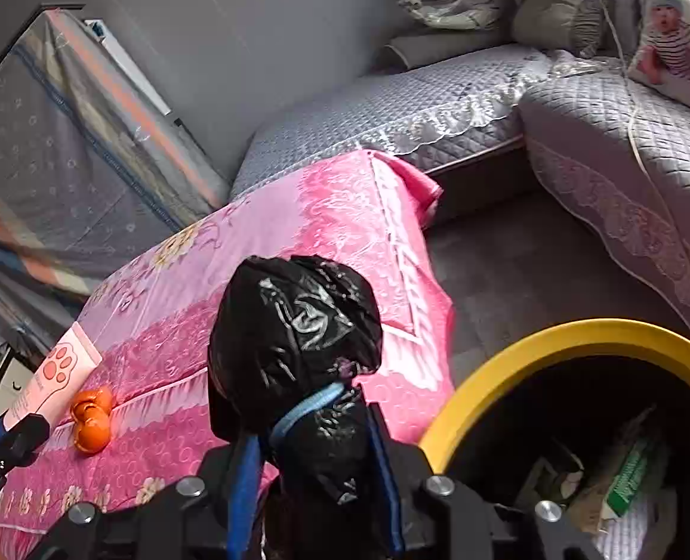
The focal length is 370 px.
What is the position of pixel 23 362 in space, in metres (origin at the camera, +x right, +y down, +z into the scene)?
(-2.355, 0.522, 1.878)

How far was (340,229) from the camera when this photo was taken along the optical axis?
422mm

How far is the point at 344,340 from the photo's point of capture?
10.3cm

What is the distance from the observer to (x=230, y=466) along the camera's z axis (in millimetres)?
81

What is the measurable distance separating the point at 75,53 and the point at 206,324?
1473mm

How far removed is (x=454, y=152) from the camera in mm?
987

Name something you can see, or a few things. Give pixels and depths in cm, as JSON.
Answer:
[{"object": "knotted black bag", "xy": [298, 339], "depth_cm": 9.8}]

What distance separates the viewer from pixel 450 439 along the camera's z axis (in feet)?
0.738

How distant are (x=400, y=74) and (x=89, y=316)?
1508 mm

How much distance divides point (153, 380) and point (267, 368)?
1.196 feet

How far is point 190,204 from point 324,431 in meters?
1.599

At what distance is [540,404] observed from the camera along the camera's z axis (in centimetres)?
24.9

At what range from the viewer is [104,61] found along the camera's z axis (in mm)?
1118

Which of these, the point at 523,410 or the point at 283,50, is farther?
the point at 283,50

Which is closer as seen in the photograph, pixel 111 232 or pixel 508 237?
pixel 508 237

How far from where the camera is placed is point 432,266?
45.08 inches

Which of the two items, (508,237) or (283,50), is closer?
(508,237)

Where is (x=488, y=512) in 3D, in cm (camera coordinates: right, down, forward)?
(3.3, 4.9, 6.4)
